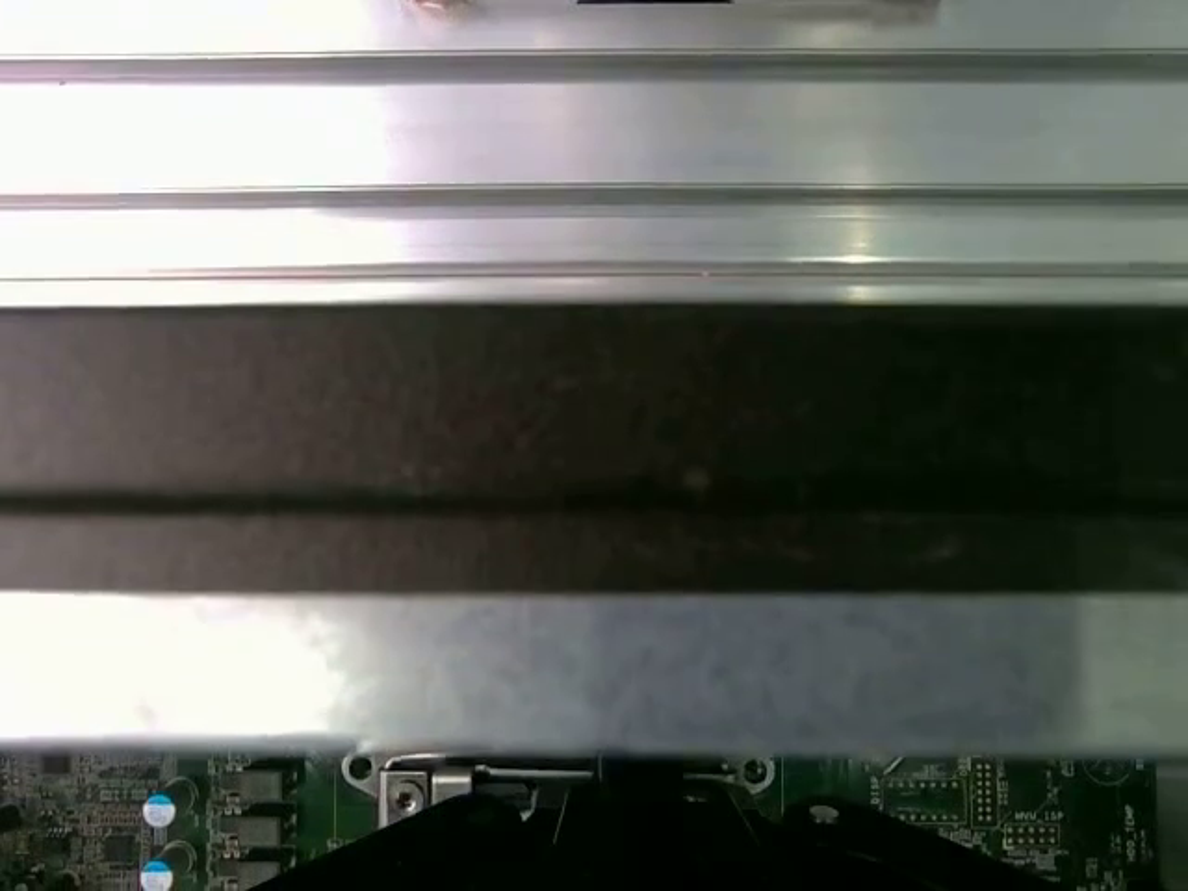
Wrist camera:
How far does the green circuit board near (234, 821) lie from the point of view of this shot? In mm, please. Its depth is about 174 millimeters.
